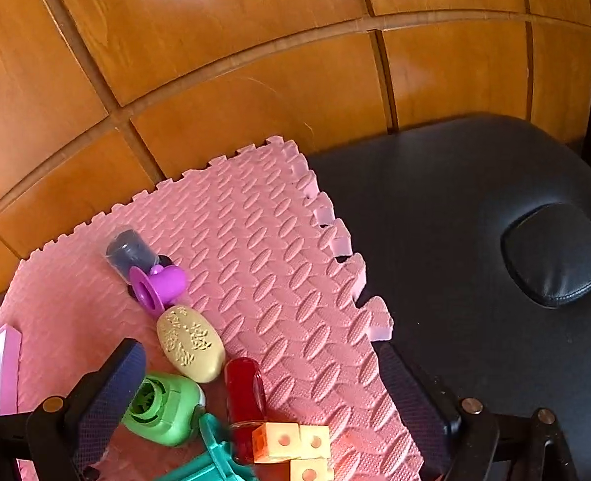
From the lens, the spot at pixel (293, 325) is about 22.1 cm away.
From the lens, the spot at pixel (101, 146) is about 37.3 cm away.
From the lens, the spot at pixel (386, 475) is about 13.1 cm away.
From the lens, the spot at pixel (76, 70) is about 28.6 cm away.
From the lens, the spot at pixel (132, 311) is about 26.8 cm away.
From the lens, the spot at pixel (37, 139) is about 32.3 cm away.
